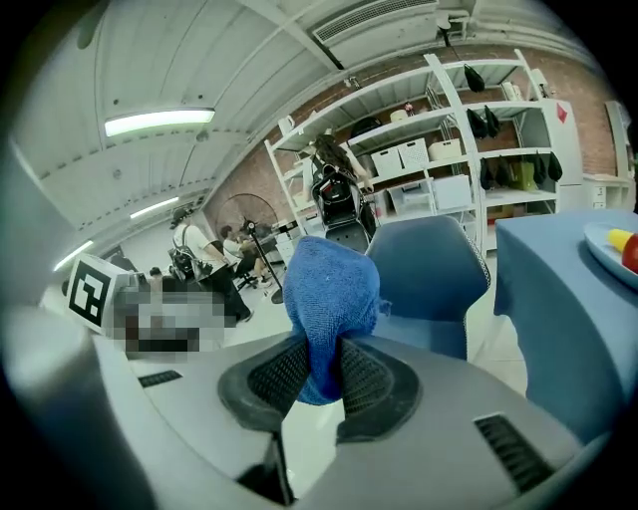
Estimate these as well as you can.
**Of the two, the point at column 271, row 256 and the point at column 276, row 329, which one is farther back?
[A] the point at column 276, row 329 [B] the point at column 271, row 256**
B

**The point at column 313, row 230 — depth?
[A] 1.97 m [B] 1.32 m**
A

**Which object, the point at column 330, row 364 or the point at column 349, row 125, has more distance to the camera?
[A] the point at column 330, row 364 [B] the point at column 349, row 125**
B

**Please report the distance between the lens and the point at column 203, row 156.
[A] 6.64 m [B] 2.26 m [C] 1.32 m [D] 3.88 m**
B

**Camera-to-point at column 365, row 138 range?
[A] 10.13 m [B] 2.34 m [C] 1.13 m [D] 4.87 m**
C

